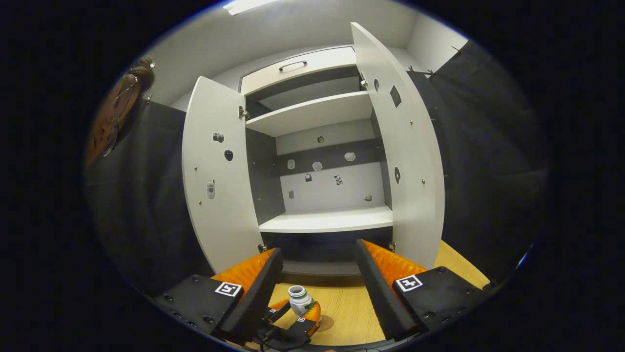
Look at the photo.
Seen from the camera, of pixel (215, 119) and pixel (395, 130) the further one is pixel (215, 119).
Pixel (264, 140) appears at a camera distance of 72 cm.
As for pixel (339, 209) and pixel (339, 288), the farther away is pixel (339, 209).
